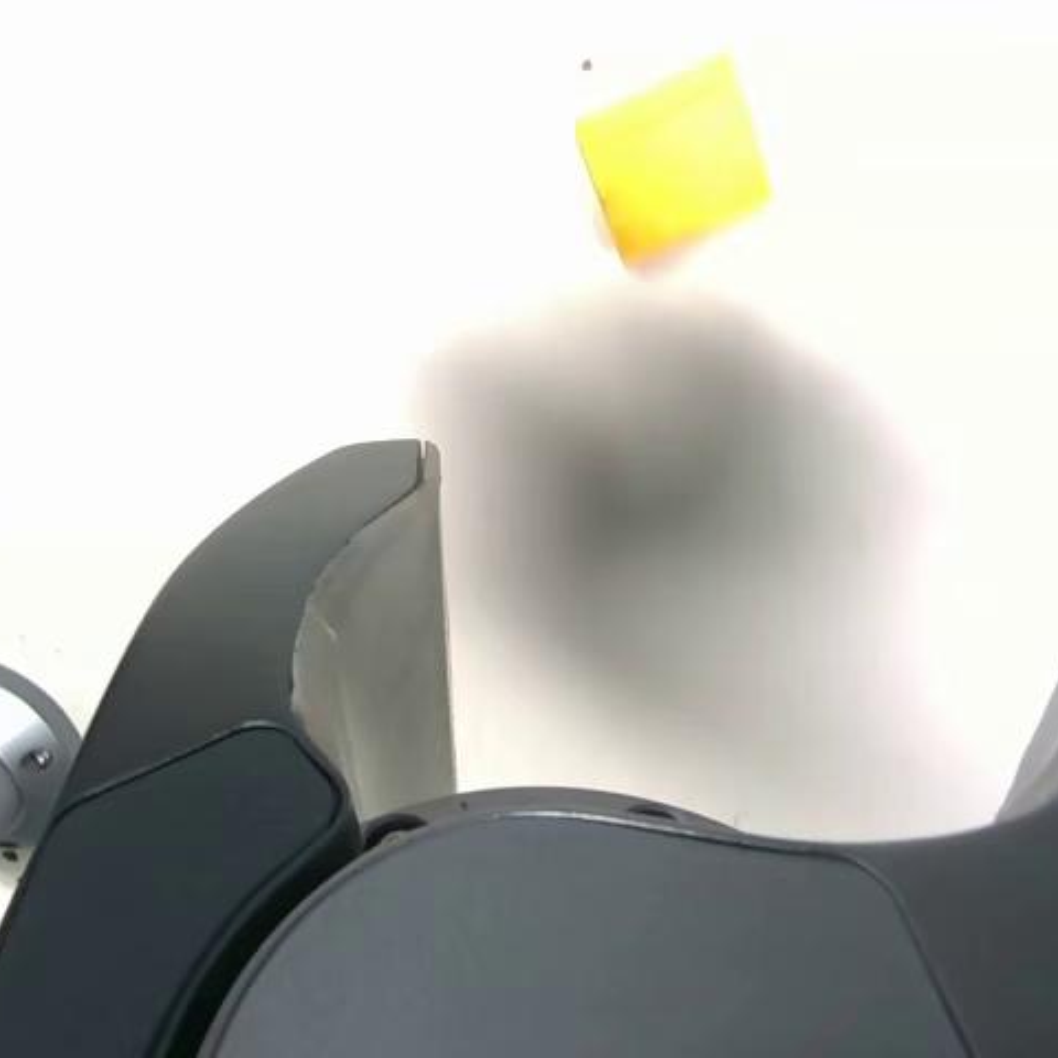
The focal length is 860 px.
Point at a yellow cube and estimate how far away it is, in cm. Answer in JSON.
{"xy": [673, 159], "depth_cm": 23.5}
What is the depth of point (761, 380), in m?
0.276
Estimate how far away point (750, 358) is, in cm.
27.4
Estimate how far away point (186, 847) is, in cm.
6.5
